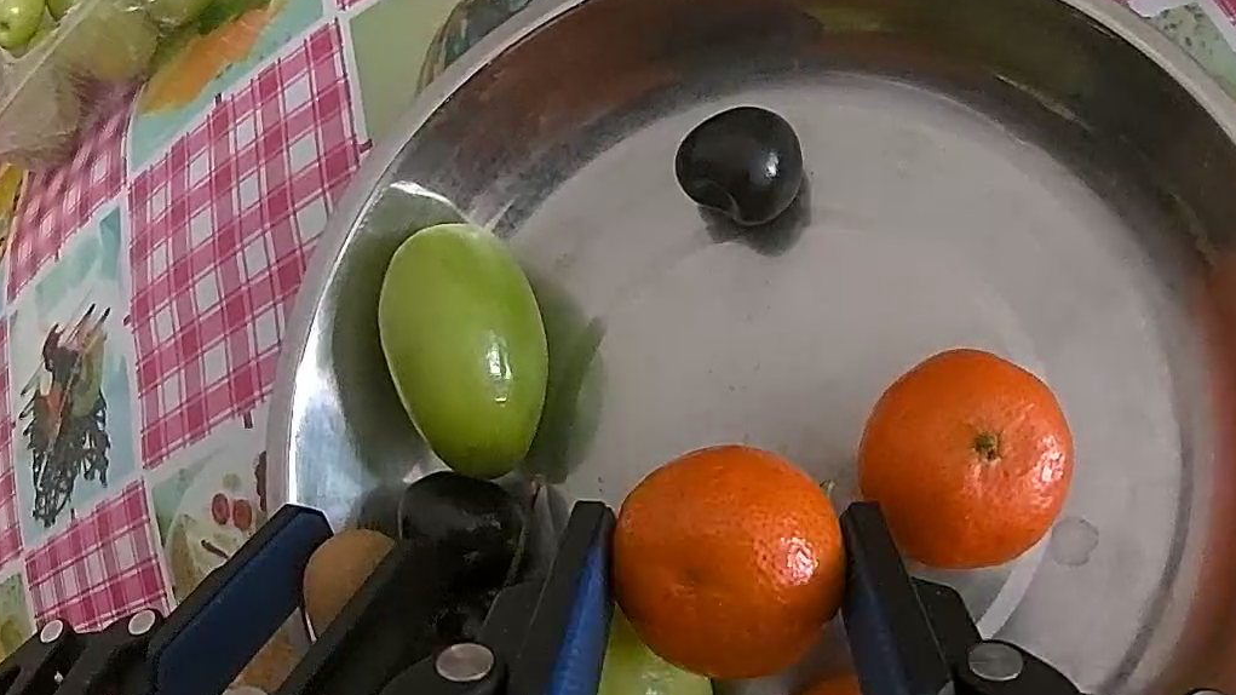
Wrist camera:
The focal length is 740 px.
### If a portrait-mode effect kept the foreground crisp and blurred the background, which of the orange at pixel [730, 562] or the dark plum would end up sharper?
the orange

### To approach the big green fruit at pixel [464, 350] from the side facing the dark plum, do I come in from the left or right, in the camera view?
right

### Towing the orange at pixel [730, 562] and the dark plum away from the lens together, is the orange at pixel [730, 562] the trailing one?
yes

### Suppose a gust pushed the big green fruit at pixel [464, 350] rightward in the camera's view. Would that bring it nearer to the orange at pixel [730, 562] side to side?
yes

